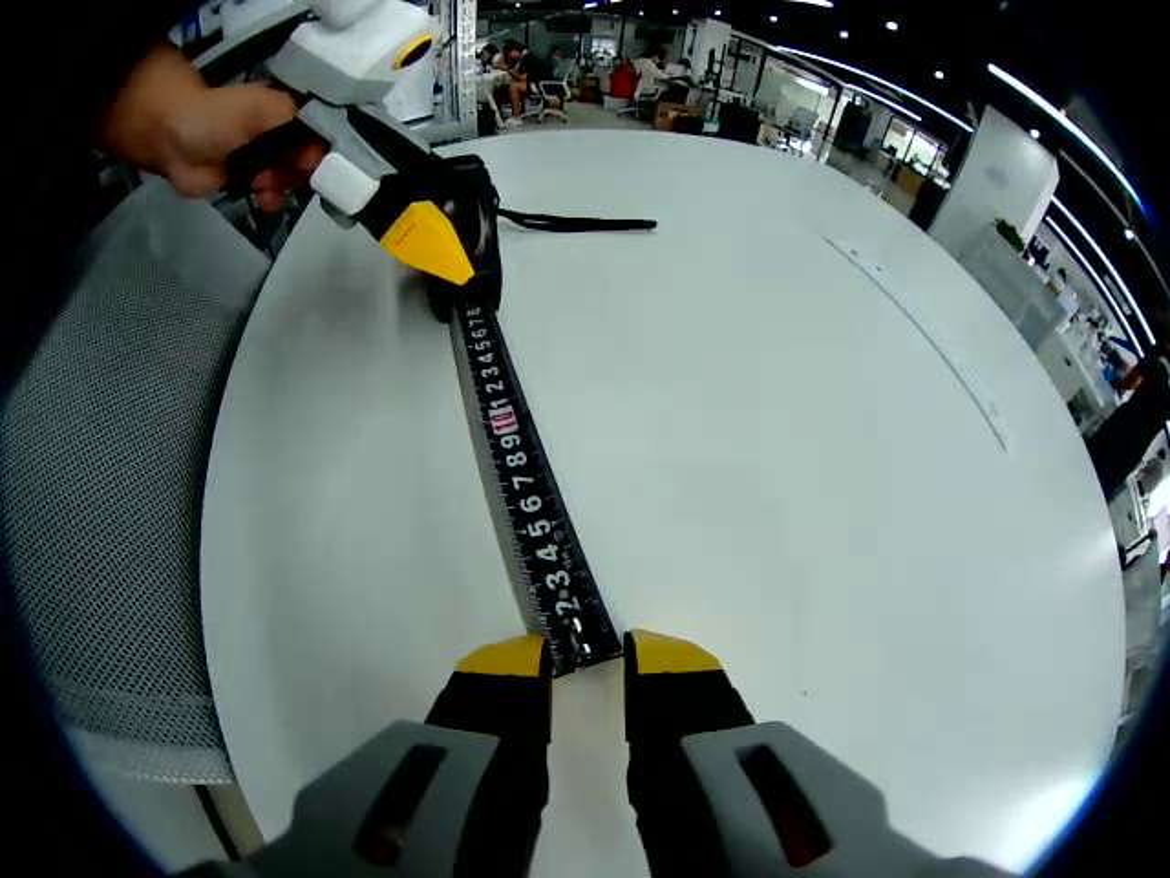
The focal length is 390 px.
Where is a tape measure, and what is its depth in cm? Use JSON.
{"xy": [542, 549], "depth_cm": 12.7}
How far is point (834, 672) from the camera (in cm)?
11.7
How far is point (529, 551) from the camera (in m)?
0.127
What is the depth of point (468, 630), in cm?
12.3
